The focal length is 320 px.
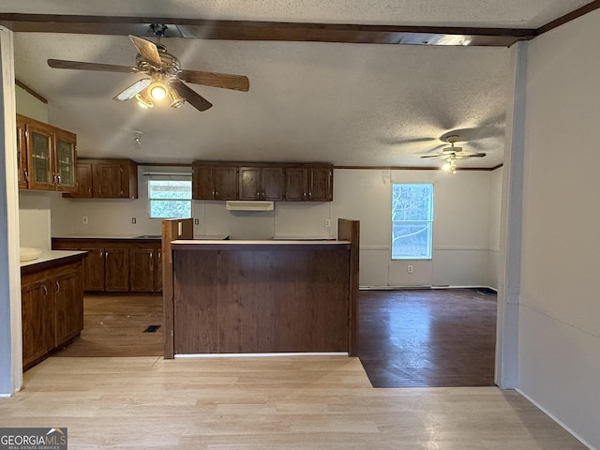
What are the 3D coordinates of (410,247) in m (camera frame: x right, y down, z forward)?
(2.05, 0.41, 5.95)

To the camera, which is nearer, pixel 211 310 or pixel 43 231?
pixel 211 310

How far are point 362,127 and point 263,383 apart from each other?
126 inches

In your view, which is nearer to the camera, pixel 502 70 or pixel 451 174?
pixel 502 70

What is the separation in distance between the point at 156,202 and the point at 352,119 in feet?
12.4

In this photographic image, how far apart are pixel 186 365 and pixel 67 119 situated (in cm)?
345

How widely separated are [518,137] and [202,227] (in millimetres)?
4793

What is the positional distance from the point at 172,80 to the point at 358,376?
258 cm

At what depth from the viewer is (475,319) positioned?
13.5 feet

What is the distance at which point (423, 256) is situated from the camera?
5.95 m

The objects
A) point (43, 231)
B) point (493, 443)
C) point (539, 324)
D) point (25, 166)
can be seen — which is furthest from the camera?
point (43, 231)

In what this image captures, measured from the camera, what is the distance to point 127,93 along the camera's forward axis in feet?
7.22

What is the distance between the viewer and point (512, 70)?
2350 millimetres

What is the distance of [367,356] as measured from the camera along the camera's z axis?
2.95 metres

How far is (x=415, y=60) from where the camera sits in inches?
113

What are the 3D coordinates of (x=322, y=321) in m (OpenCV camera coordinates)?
(0.20, 0.88, 2.92)

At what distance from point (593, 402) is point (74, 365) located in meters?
3.66

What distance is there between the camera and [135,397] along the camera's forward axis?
7.28 ft

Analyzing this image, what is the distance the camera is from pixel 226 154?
5098 mm

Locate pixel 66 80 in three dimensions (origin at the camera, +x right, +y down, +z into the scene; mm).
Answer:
(-2344, -1452, 3209)

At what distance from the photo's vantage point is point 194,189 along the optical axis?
5289mm

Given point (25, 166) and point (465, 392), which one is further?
point (25, 166)

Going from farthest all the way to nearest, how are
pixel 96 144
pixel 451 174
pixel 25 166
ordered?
pixel 451 174 > pixel 96 144 > pixel 25 166
